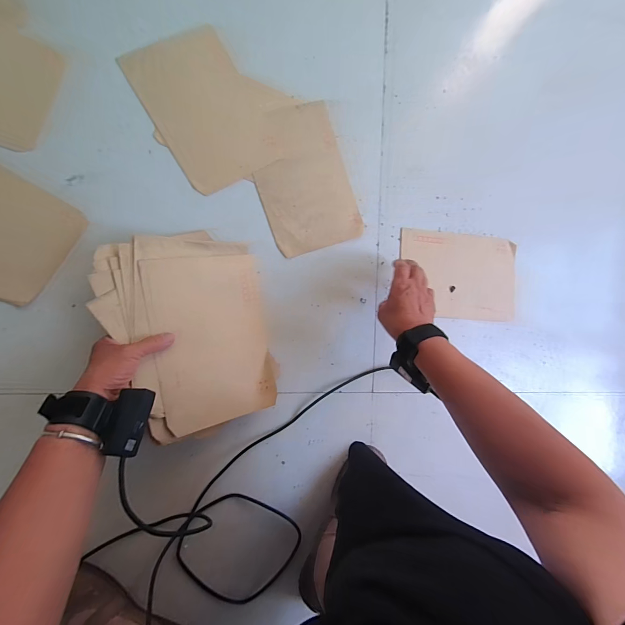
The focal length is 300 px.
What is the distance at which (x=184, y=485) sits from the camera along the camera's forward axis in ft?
1.51

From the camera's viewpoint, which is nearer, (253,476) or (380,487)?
(380,487)

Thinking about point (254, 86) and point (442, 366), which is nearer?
point (442, 366)

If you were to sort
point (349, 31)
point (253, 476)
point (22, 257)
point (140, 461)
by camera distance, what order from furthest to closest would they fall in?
point (22, 257)
point (349, 31)
point (253, 476)
point (140, 461)

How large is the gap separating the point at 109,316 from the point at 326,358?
31.8 cm

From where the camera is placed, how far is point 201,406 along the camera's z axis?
0.43 metres

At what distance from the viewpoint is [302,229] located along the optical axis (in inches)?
20.18

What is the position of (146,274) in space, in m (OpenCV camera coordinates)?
(-0.229, -0.052, 0.421)

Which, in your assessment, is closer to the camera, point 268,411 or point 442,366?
point 442,366

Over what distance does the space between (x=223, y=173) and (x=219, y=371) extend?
1.029 ft

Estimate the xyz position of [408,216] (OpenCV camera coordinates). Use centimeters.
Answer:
(17.5, -17.4, 55.2)

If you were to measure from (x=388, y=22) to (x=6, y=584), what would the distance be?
34.93 inches

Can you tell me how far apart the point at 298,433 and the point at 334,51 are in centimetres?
66.1

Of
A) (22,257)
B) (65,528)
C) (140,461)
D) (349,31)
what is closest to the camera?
(65,528)

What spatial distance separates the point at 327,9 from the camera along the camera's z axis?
1.777 ft

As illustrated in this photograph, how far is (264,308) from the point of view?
0.49m

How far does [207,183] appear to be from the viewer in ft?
1.60

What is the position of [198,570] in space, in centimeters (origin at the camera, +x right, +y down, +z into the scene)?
(-17.4, 39.4, 46.5)

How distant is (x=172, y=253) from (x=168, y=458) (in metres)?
0.30

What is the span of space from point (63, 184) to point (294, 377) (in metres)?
0.45

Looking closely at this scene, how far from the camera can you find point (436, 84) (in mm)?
572

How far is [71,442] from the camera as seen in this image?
30.3cm

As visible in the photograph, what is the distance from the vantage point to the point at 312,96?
0.52 meters
